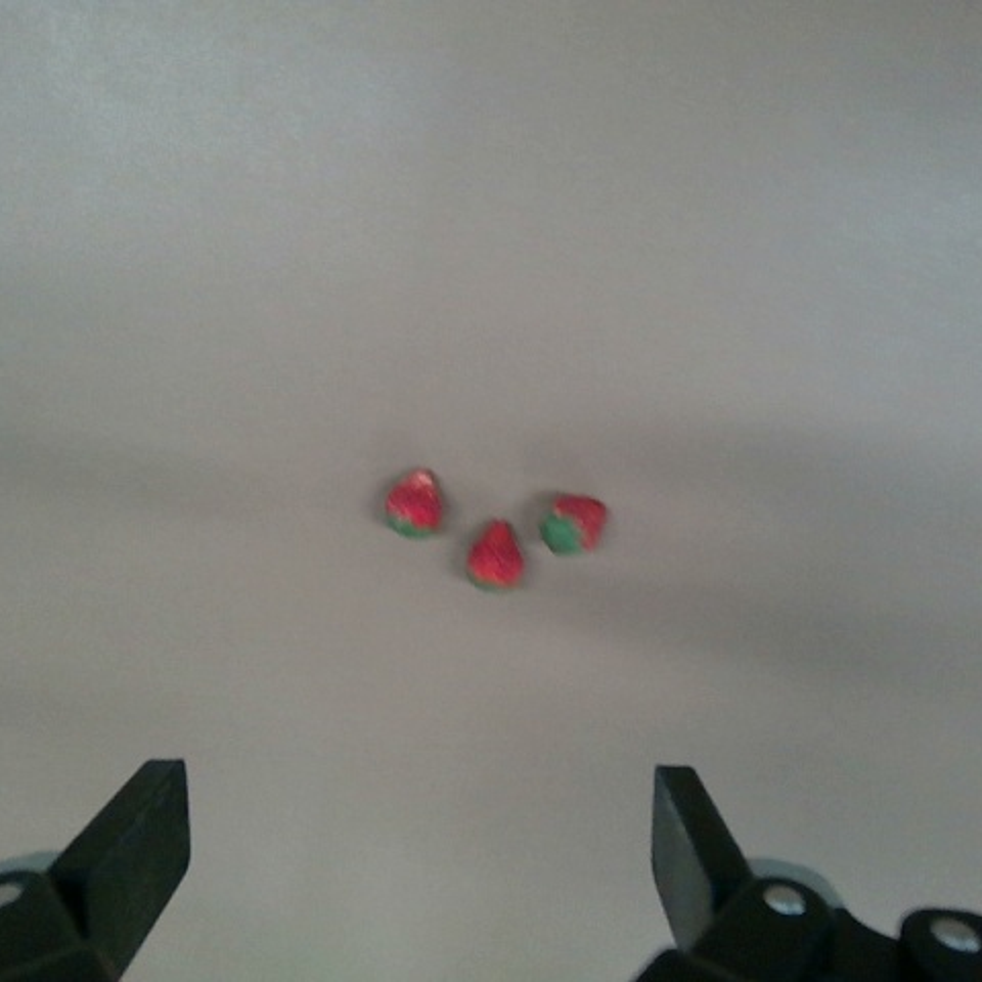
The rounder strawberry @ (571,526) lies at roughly 42 centimetres from the camera.
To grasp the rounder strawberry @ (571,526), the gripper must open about 4 centimetres.
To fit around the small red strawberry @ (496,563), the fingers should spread 3 centimetres.
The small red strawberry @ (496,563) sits 44 centimetres from the camera.
